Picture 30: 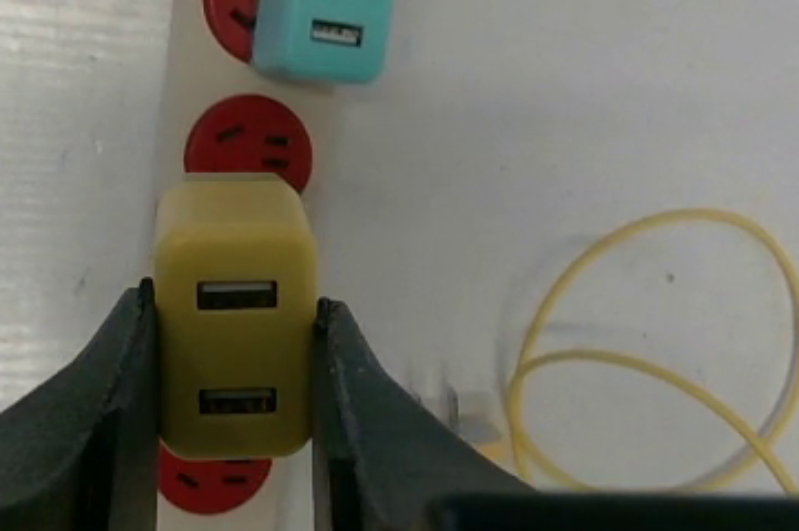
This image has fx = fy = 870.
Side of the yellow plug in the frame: left.
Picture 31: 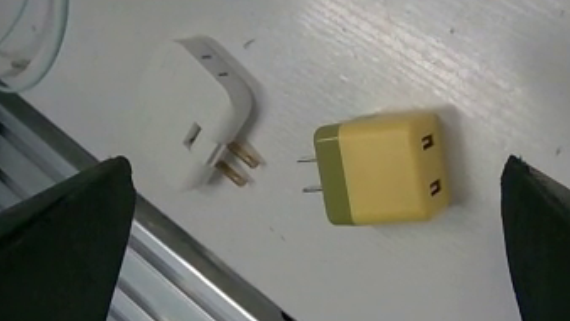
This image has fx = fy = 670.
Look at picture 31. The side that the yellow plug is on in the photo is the right.
